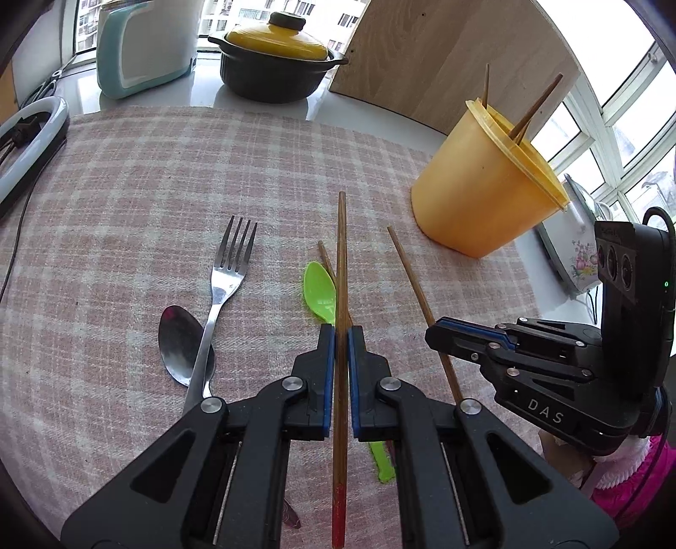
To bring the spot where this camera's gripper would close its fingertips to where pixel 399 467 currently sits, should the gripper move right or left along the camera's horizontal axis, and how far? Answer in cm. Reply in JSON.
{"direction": "right", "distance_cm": 1.7}

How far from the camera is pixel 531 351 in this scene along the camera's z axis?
13.2 centimetres

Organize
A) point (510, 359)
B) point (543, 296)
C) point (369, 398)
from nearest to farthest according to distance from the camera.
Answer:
point (369, 398), point (510, 359), point (543, 296)

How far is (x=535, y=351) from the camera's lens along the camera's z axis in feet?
0.425

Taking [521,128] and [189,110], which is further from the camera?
[189,110]

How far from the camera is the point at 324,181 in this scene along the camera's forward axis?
0.251 meters

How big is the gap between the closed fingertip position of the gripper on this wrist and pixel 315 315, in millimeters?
56

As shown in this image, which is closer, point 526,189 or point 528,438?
point 526,189

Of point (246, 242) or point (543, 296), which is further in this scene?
point (543, 296)

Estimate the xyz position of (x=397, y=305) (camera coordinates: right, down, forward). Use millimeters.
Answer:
(50, 34, 217)

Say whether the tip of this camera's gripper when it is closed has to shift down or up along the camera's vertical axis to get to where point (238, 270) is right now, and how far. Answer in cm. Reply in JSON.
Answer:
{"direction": "up", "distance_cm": 3.2}

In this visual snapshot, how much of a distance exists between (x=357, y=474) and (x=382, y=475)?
19 millimetres

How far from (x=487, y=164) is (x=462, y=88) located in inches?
14.16

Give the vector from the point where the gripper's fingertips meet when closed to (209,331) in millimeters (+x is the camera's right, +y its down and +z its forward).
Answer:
(-80, 5, 12)

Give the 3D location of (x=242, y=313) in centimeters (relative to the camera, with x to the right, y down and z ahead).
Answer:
(-6.5, 3.1, 16.4)

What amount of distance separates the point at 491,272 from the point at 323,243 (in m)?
0.232

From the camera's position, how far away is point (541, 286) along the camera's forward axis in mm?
363

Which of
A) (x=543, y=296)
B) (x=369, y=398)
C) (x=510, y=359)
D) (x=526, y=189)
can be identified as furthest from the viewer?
(x=543, y=296)

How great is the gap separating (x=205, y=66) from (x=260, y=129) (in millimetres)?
222

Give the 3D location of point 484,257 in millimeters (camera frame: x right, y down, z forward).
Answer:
(193, -11, 308)

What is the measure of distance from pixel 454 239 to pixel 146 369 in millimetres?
301

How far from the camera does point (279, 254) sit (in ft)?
0.642

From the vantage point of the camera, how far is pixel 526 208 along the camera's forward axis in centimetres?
19.8

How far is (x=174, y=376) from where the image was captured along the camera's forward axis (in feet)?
0.401

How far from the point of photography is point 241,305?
166 millimetres

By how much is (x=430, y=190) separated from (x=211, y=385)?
262 millimetres

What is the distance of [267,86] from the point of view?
0.261m
